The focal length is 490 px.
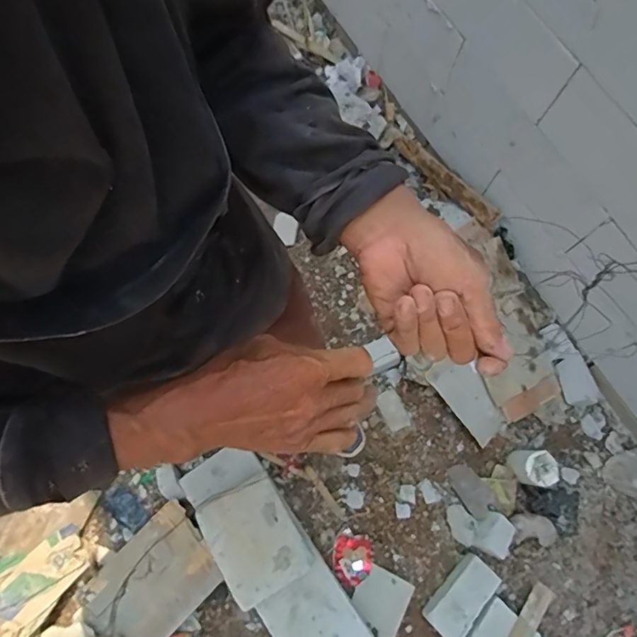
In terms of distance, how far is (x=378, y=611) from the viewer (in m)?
1.218

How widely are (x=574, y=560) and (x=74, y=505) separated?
130.1 cm

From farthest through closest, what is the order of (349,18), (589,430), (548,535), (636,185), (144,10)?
(349,18), (589,430), (548,535), (636,185), (144,10)

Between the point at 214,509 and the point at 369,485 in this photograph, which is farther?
the point at 369,485

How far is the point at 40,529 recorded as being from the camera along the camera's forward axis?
122.0cm

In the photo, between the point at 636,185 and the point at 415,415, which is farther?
the point at 415,415

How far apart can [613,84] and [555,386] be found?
2.650 feet

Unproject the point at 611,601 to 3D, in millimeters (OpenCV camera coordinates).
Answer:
(758, 734, 1274)

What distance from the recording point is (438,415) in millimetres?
1373

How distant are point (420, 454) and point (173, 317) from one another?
1.028 m

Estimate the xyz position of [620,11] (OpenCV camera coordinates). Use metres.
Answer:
(0.546, -0.555, 0.890)

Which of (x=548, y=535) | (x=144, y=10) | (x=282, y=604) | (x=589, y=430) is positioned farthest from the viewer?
(x=589, y=430)

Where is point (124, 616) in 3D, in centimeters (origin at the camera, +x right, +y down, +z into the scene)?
(-46.2, 71.0, 117.5)

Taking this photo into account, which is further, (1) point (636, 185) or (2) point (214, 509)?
(2) point (214, 509)

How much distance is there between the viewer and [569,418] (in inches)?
56.67

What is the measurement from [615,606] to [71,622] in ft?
4.467

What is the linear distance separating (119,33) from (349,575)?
1301 mm

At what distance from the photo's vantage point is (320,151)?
0.379m

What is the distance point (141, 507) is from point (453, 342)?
1.166 m

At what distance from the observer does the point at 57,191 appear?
0.224 m

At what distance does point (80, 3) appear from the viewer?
17.3cm

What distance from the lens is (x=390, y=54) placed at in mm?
1526

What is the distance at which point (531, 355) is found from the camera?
4.715 ft
